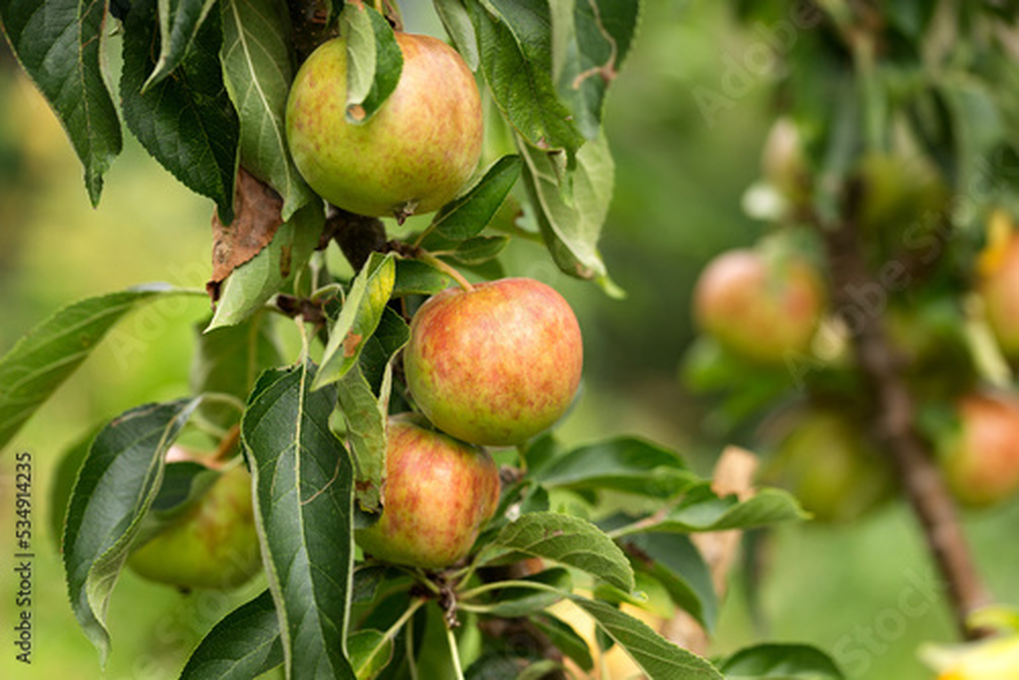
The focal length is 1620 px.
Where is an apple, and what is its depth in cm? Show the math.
Position in the image: (394, 137)
Opposite edges: (288, 139), (481, 123)
Size in pixels = √((481 − 288)² + (139 − 123)²) = 194 px
Actual size ≈ 6.4 cm
Depth = focal length × actual size / size in pixels = 1620 × 6.4 / 194 = 53.4 cm
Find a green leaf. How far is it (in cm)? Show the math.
Position in the image: (115, 505)
Opposite edges: (78, 621), (149, 406)
Size in pixels = √((149 − 78)² + (621 − 406)²) = 226 px
Actual size ≈ 8.4 cm
Depth = focal length × actual size / size in pixels = 1620 × 8.4 / 226 = 60.2 cm
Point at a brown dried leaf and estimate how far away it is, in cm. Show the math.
Position in the image: (243, 229)
Opposite edges: (210, 296), (265, 184)
Size in pixels = √((265 − 210)² + (296 − 184)²) = 125 px
Actual size ≈ 4.3 cm
Depth = focal length × actual size / size in pixels = 1620 × 4.3 / 125 = 55.7 cm
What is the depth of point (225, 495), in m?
0.65
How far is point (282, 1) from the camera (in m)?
0.57
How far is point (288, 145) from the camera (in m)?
0.55
